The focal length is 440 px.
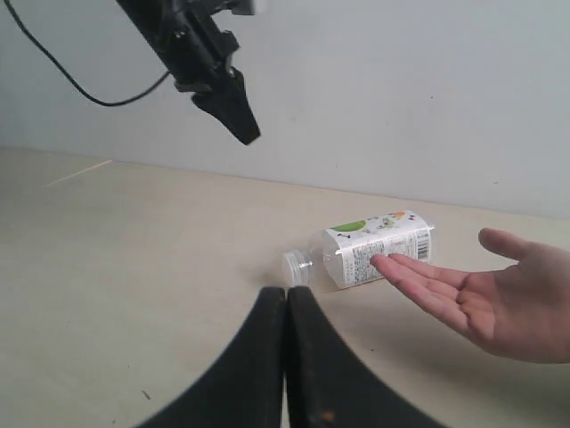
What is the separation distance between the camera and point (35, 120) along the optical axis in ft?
3.93

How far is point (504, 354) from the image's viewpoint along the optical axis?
0.30m

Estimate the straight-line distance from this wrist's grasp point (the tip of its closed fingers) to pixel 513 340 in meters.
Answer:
0.24

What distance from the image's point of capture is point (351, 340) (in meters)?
0.44

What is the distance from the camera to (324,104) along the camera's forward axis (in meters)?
0.74

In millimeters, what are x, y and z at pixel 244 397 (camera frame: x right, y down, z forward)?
(-6, 31, 68)

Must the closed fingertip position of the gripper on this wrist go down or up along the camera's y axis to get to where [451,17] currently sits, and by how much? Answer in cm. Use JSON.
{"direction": "up", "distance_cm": 27.1}

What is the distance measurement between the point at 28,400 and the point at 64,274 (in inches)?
8.97

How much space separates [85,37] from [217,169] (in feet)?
1.31

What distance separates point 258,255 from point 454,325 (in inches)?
12.75

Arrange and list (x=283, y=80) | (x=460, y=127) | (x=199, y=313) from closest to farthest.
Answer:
(x=199, y=313) → (x=460, y=127) → (x=283, y=80)

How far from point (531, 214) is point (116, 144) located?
0.89 m

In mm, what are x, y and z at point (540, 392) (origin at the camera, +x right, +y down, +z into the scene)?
(210, 160, 362)

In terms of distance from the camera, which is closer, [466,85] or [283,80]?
[466,85]

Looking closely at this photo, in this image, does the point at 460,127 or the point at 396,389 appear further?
the point at 460,127

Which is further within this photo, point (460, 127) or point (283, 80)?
point (283, 80)

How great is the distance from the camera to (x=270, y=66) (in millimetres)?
759

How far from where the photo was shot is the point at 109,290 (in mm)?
564

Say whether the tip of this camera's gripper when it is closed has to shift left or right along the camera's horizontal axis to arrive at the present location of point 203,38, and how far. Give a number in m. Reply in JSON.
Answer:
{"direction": "left", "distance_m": 0.066}

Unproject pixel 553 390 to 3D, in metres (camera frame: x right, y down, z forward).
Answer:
(0.222, 0.159, 0.363)

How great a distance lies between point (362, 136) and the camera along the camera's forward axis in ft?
2.39

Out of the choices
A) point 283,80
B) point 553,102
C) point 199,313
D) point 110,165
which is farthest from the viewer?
point 110,165

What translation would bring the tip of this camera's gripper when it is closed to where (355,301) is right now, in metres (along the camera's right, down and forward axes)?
(0.080, 0.084, 0.373)

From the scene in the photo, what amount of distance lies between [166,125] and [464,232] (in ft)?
2.09

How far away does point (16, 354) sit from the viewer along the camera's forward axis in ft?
1.53

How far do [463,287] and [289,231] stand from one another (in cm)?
34.3

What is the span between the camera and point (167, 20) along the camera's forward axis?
33.9cm
